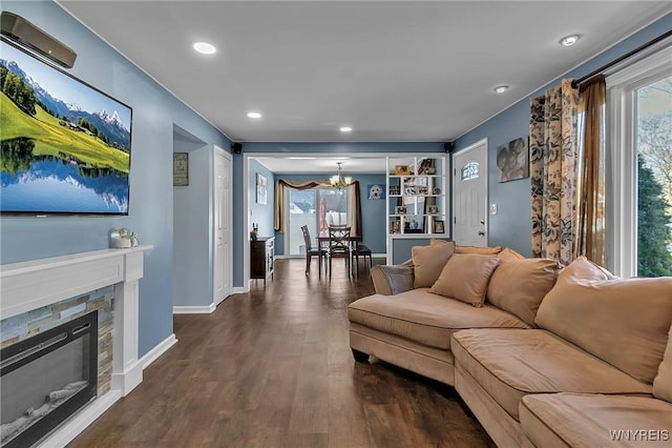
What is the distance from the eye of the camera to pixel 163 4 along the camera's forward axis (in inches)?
74.1

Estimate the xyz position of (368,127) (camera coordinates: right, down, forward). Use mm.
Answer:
(415, -1246, 4512)

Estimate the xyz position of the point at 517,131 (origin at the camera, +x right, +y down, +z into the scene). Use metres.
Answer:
(1.88, -0.96, 3.62)

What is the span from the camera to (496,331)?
2.04 meters

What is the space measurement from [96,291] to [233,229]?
10.2 ft

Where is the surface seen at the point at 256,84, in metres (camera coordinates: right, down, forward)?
(-0.69, -1.21, 3.02)

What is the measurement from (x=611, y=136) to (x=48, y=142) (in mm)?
3446

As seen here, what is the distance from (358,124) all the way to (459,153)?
5.58ft

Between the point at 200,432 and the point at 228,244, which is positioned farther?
the point at 228,244

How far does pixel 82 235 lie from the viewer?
2.02 meters

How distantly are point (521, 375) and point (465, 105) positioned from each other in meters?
2.94

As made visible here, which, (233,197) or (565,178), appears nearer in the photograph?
(565,178)

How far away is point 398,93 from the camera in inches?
128

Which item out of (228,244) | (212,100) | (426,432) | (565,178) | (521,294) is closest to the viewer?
(426,432)

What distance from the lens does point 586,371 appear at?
1.52m

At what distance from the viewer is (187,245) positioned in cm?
421

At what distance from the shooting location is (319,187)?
9.59 meters

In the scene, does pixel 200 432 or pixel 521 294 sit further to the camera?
pixel 521 294

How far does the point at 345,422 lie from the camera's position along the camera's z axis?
193 centimetres

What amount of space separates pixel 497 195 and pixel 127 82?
3.77 m

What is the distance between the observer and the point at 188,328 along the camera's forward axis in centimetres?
365

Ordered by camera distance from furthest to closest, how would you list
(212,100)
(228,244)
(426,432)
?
(228,244) → (212,100) → (426,432)

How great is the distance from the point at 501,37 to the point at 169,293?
3279 mm
